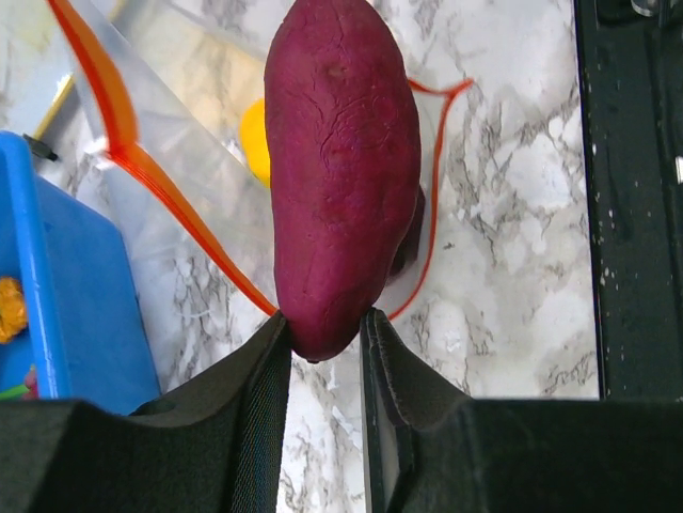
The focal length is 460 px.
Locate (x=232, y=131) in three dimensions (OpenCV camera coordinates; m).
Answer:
(-0.104, -0.118, 0.441)

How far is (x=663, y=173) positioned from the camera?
11.59 inches

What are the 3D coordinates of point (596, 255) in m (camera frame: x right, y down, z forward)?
(0.166, 0.000, 0.297)

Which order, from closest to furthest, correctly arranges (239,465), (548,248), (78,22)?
(239,465) → (78,22) → (548,248)

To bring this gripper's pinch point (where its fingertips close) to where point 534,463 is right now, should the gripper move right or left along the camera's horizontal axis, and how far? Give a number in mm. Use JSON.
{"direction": "right", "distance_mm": 18}

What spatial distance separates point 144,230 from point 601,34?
42.0 centimetres

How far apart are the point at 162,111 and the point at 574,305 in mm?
262

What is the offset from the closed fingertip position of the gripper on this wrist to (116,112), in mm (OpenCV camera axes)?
(-77, -72, 20)

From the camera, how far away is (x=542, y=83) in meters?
0.341

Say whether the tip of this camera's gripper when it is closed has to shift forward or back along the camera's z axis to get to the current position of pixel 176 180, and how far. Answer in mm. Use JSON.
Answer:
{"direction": "forward", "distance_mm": 40}

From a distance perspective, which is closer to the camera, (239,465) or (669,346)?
(239,465)

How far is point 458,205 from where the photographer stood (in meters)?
0.340

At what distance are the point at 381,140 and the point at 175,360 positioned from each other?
1.086 ft

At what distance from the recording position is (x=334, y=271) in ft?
0.419

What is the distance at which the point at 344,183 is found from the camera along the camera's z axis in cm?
12.5

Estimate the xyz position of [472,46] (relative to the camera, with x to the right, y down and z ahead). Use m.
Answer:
(0.105, -0.169, 0.371)

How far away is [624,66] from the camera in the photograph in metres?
0.322

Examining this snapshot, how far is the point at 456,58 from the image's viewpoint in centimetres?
37.4

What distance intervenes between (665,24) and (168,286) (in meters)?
0.437

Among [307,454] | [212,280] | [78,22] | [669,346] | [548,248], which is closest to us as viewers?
[78,22]

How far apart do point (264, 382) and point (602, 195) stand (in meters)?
0.293

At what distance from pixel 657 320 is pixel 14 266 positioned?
559mm

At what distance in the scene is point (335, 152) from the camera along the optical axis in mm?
124

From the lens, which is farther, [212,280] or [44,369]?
[212,280]

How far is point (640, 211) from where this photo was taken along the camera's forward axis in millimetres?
294

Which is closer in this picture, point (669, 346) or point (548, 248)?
point (669, 346)

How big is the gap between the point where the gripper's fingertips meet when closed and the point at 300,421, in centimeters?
21.7
